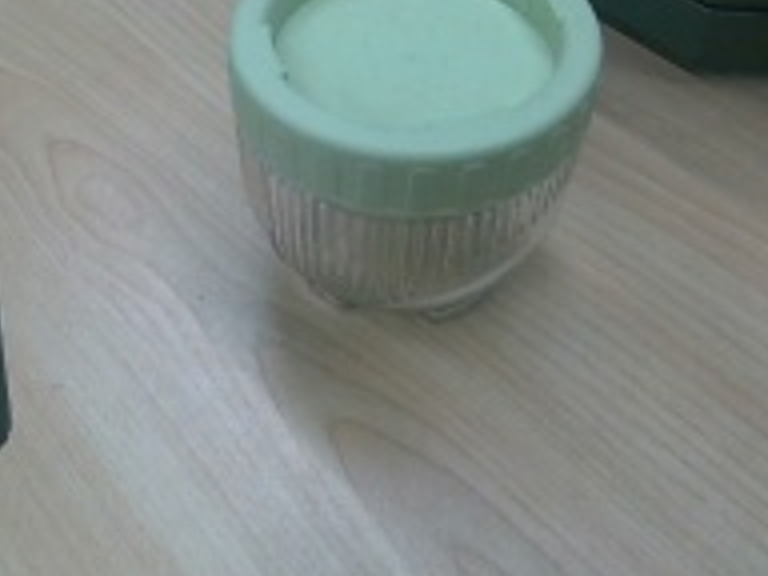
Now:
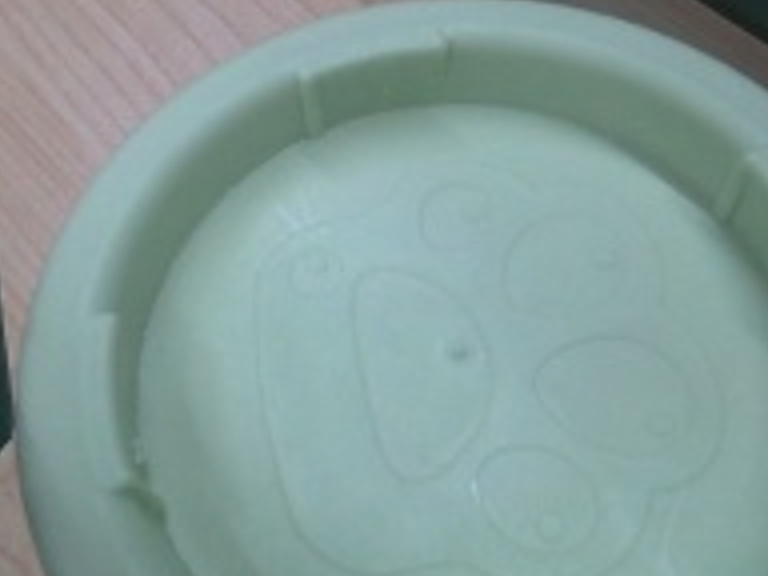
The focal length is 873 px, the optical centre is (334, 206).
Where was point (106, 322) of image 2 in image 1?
[266, 29]
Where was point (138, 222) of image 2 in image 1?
[272, 1]
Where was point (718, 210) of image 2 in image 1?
[521, 9]
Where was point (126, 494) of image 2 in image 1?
[284, 78]
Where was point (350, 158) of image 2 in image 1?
out of view
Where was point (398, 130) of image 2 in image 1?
out of view
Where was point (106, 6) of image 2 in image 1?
out of view
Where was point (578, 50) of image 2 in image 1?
out of view
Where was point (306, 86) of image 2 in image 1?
out of view
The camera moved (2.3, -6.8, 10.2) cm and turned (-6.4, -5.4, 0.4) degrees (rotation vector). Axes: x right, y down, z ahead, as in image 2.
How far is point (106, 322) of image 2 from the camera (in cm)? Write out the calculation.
Same point in image 1: (266, 29)
Lens distortion: small
Without the rotation = (266, 29) rotated by (6.4, 5.4, -0.4) degrees = (346, -74)
Parallax in y = -74 - 322 = -396 px
Pixels from centre = -74 - 206 = -280 px
Depth = (focal length * move down - pixels from centre * move ahead) / parallax = (873 * (-6.8) - (-280) * 10.2) / (-396) = (-5936.4 - (-2856)) / (-396) = -3080.4 / (-396) = 7.8 cm
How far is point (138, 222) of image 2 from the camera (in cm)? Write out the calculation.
Same point in image 1: (272, 1)
Lens distortion: small
Without the rotation = (272, 1) rotated by (6.4, 5.4, -0.4) degrees = (352, -104)
Parallax in y = -104 - 222 = -326 px
Pixels from centre = -104 - 206 = -310 px
Depth = (focal length * move down - pixels from centre * move ahead) / parallax = (873 * (-6.8) - (-310) * 10.2) / (-326) = (-5936.4 - (-3162)) / (-326) = -2774.4 / (-326) = 8.5 cm
